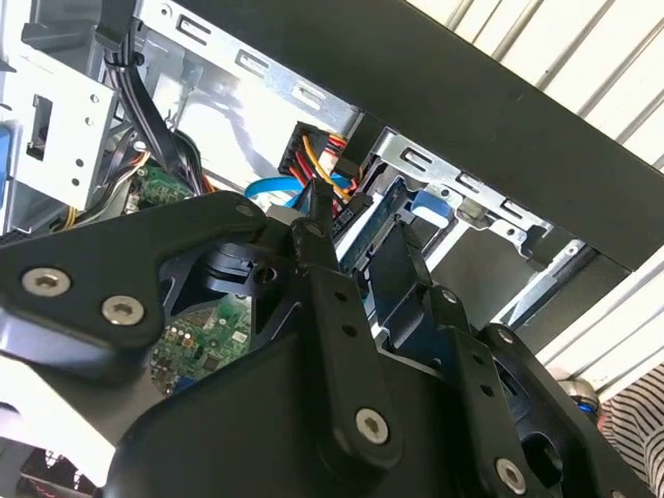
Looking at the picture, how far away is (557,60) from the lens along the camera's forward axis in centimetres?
28.9

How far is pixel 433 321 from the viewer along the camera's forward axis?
0.367 feet

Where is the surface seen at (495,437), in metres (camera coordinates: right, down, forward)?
(0.031, 0.036, 0.076)

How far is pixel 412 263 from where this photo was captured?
5.33 inches

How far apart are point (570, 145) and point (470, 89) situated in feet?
0.140

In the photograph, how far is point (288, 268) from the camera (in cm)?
10.9

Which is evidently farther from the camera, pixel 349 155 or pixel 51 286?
pixel 349 155

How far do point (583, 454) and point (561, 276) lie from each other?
4.23 inches

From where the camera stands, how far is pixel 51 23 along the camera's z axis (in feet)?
0.516

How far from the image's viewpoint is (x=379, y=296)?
14.3cm

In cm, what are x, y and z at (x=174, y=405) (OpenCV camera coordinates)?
(-2.4, 2.4, 6.3)

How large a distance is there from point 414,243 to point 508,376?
57 mm

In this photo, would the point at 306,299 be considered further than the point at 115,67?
No

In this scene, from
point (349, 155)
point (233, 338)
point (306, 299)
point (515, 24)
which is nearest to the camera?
point (306, 299)

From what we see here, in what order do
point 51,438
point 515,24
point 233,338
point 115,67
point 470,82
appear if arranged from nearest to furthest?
point 51,438, point 470,82, point 115,67, point 515,24, point 233,338

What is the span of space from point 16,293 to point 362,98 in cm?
11.6

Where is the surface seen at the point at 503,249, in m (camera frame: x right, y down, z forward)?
(0.098, 0.002, 0.232)

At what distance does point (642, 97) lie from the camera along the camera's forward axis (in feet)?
0.976

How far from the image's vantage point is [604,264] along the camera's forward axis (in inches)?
6.64

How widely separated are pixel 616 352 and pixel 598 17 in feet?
1.042

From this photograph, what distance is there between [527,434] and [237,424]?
0.074 meters

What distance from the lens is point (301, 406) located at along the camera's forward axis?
7.2 centimetres
